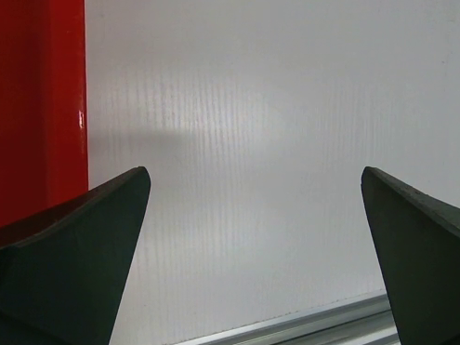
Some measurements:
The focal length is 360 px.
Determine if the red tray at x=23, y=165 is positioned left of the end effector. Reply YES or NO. YES
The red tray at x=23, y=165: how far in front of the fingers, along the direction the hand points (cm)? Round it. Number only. 4
